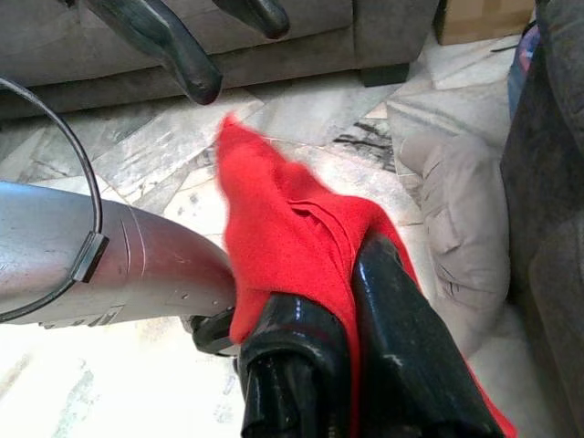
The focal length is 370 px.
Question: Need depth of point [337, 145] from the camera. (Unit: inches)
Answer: Somewhere near 39.0 inches.

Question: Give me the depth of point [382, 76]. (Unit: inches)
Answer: Estimated at 40.7 inches.

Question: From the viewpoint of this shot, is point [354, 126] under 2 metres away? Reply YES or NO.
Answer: YES

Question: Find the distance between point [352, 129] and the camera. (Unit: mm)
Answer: 1005 millimetres.

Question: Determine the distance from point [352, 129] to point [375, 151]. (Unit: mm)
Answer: I'd say 105 millimetres.

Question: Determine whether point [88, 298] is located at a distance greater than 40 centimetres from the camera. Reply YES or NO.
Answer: NO

